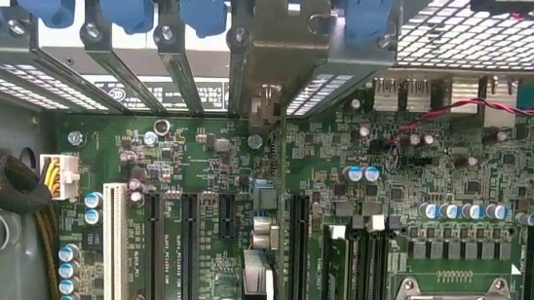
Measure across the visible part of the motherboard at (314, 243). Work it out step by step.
Physical size ~ 27.2 cm
Endpoints: (61, 237), (526, 249)
Size in pixels = sqrt((526 - 61)**2 + (249 - 237)**2) = 465 px
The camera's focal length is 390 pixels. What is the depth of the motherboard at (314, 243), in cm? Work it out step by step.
Depth = focal length * physical size / size in pixels = 390 * 27.2 / 465 = 22.8 cm
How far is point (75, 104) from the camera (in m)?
0.188
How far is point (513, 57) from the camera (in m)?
0.165
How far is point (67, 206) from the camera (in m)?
0.214
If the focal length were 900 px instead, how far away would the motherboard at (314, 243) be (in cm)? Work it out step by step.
Depth = focal length * physical size / size in pixels = 900 * 27.2 / 465 = 52.6 cm
